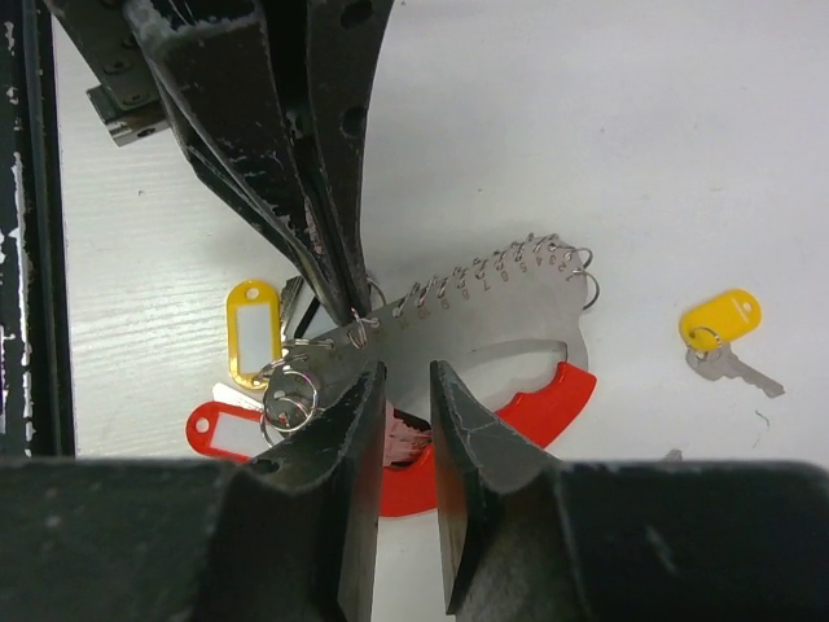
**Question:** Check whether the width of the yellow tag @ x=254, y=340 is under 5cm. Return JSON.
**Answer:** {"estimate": true}

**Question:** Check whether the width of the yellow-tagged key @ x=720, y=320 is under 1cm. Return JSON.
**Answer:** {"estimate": false}

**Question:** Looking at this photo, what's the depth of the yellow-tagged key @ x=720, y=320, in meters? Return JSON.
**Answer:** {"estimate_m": 0.250}

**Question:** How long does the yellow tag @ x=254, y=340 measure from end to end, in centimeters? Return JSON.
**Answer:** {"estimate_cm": 4.8}

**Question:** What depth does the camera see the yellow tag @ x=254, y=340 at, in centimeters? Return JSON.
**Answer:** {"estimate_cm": 21.9}

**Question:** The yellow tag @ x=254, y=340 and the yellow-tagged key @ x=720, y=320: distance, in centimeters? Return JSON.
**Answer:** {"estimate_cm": 22.4}

